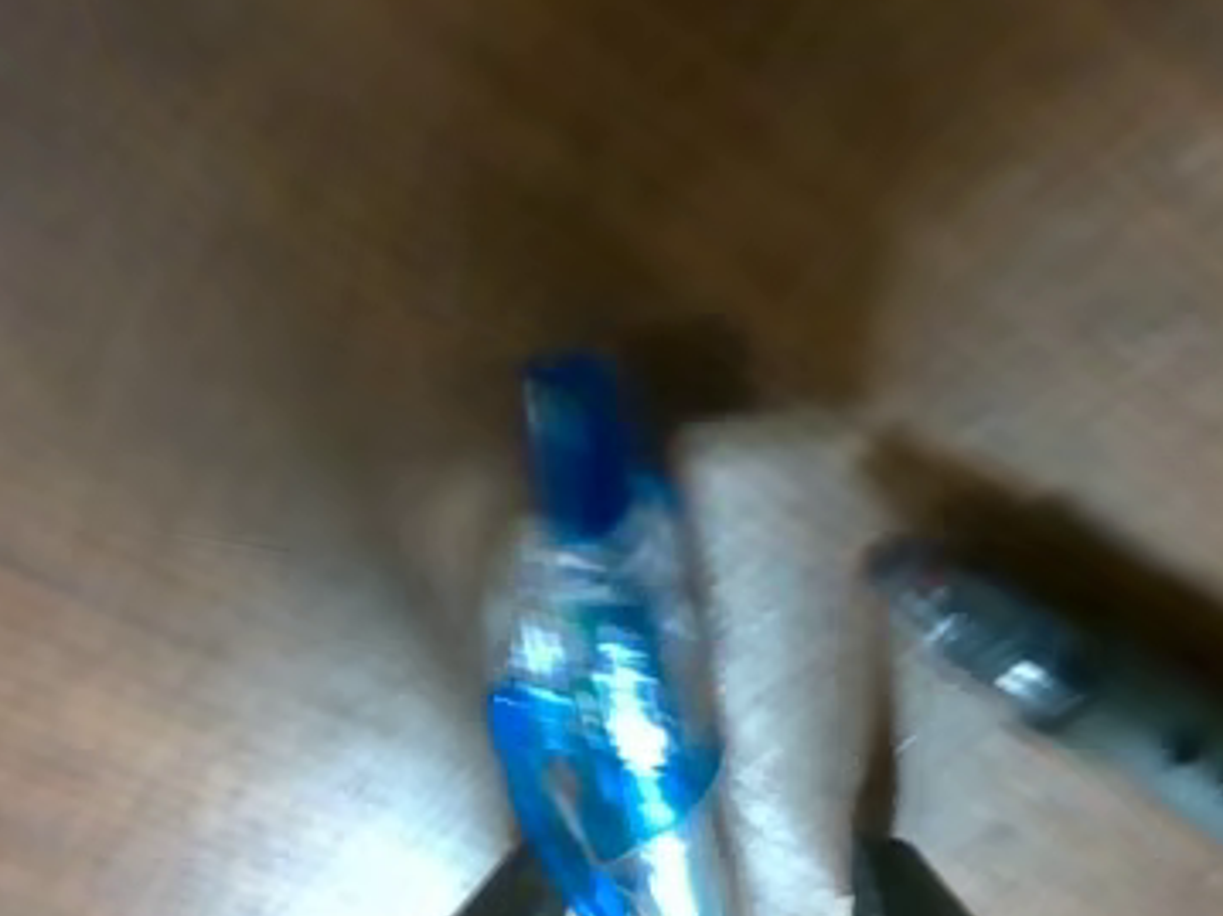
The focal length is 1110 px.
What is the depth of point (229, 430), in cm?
7.3
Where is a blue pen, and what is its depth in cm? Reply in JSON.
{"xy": [601, 692], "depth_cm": 8.2}
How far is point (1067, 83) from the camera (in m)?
0.066
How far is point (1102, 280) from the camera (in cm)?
7.3
